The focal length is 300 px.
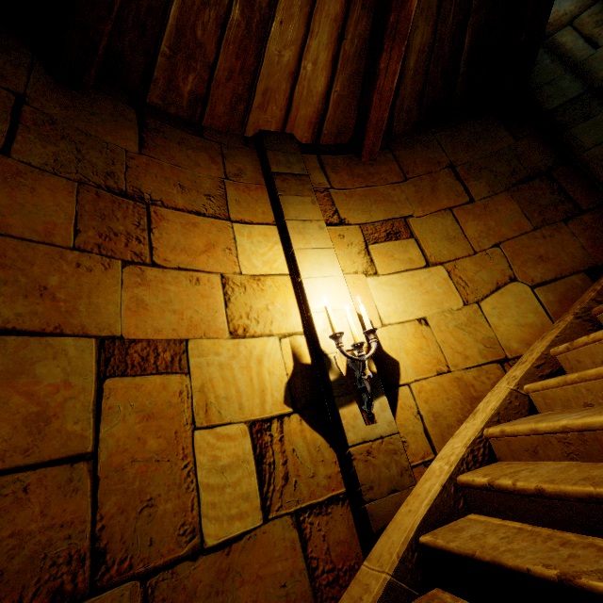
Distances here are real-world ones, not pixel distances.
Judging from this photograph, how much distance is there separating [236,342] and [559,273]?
3429 millimetres

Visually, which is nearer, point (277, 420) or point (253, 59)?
point (277, 420)

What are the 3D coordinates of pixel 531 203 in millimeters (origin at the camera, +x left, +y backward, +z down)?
(-2723, -3564, -1164)

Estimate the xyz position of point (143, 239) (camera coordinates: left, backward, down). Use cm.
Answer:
(127, -243, -50)

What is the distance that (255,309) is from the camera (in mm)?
2697

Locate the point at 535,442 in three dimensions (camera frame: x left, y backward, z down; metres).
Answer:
(-1.48, -1.91, 0.89)

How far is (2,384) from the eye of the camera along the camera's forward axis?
1491 mm

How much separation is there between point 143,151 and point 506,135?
440cm

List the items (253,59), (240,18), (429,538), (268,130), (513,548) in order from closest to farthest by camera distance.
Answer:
1. (513,548)
2. (429,538)
3. (240,18)
4. (253,59)
5. (268,130)

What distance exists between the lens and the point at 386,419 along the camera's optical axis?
8.11 feet

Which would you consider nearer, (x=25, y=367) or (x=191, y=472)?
(x=25, y=367)

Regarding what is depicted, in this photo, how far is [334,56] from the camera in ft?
10.8

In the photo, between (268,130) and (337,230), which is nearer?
(337,230)

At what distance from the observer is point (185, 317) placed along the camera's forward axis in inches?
91.4

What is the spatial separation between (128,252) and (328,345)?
1760 mm

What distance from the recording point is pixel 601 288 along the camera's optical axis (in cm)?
271

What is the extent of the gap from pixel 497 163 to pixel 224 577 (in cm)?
494

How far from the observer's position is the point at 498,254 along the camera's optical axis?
11.3 ft

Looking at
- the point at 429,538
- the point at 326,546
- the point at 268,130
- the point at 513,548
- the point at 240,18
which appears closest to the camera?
the point at 513,548

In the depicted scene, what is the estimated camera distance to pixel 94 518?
4.92 feet

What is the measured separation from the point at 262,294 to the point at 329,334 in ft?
2.37

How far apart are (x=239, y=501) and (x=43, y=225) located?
220 centimetres

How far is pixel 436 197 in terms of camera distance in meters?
3.87
